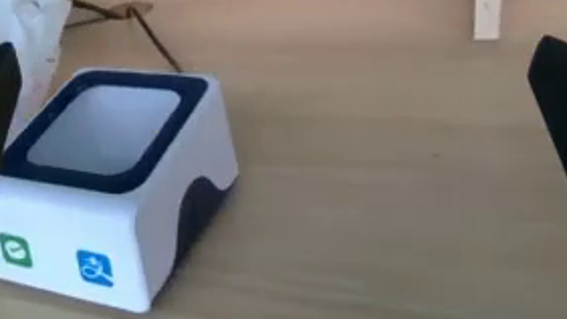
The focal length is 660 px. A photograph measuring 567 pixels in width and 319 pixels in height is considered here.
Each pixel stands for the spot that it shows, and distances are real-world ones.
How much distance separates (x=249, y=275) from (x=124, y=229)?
0.079 meters

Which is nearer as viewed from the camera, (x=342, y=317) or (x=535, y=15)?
(x=342, y=317)

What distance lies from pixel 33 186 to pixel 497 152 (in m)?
0.258

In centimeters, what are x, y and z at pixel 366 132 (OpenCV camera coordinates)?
(5.2, -1.8, 42.9)

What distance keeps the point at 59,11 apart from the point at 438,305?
13.98 inches

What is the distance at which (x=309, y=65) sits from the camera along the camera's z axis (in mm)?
517

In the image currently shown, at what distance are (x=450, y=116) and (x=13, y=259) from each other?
0.906ft

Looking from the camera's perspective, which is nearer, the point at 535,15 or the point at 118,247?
the point at 118,247

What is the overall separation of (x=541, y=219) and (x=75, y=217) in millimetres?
229

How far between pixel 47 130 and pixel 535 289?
0.250m

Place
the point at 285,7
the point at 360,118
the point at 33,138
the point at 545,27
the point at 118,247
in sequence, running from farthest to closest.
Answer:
the point at 285,7 → the point at 545,27 → the point at 360,118 → the point at 33,138 → the point at 118,247

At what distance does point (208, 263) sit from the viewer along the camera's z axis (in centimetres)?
34.5

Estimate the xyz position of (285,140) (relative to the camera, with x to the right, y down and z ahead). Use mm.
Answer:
(1, -13, 433)

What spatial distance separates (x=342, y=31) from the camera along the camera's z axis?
1.840 feet

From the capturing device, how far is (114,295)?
0.305 meters

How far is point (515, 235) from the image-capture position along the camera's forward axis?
1.120ft

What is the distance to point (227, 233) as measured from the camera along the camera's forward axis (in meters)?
0.363

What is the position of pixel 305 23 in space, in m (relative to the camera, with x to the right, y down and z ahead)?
(0.020, -0.122, 0.587)

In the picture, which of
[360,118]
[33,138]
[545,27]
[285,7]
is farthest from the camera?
[285,7]

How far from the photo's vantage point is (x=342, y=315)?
31.0cm

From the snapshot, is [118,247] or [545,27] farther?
[545,27]

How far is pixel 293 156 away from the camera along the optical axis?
41.6 cm

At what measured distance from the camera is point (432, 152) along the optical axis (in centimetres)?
40.4
